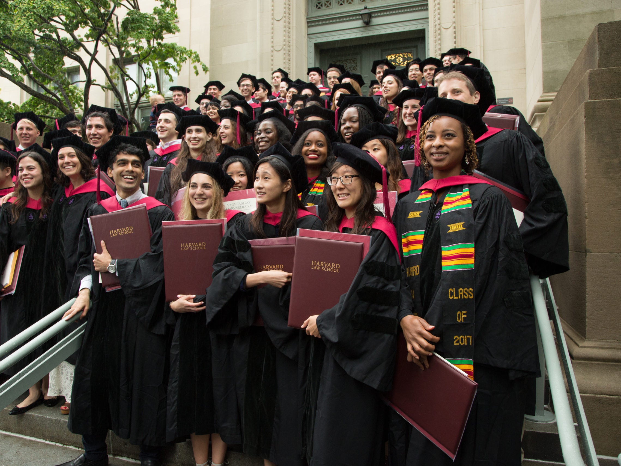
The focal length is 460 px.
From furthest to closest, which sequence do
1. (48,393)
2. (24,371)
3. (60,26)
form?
1. (60,26)
2. (48,393)
3. (24,371)

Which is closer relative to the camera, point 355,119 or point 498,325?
point 498,325

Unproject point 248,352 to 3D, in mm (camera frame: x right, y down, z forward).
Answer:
(-449, 861, 3286)

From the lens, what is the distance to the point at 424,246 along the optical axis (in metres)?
2.67

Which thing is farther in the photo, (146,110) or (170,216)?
(146,110)

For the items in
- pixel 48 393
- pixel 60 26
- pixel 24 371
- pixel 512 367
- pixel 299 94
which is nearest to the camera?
pixel 512 367

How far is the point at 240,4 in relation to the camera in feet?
47.5

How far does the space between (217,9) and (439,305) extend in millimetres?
14959

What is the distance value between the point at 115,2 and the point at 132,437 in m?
9.98

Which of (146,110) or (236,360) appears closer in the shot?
(236,360)

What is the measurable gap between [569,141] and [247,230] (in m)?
3.04

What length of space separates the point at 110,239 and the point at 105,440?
1.66 meters

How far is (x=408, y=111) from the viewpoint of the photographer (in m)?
5.09

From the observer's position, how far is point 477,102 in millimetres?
3796

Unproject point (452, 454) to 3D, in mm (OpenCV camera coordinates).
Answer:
(683, 1068, 2208)

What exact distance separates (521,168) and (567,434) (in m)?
1.76

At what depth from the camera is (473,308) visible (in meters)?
2.39

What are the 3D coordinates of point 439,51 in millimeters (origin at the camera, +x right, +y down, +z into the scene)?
(3391, -4798, 12091)

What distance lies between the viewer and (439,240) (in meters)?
2.61

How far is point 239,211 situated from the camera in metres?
3.86

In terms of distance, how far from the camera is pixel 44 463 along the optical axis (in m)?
3.85

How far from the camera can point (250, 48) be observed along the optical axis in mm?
14197

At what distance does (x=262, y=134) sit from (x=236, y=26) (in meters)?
10.9
